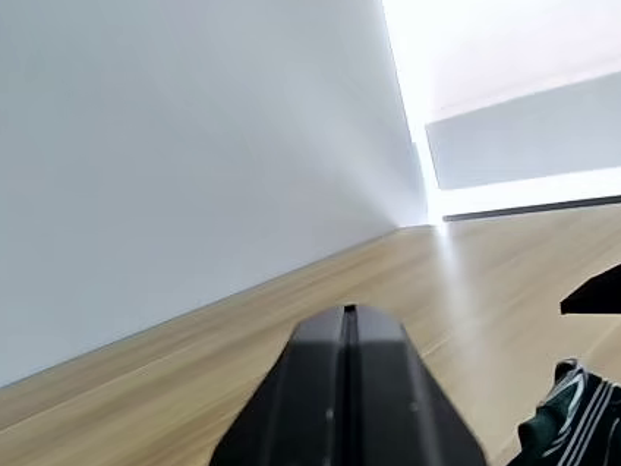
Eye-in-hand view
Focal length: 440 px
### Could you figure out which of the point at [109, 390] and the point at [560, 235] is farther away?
the point at [560, 235]

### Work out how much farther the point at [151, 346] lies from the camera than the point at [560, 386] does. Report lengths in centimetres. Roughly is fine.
33 cm

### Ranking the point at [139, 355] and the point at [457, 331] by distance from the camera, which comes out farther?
the point at [139, 355]

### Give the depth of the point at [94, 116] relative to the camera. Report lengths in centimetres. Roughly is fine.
68 cm

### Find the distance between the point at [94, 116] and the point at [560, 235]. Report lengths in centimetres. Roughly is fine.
70 cm

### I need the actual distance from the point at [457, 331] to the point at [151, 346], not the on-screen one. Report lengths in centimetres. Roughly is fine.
42 cm

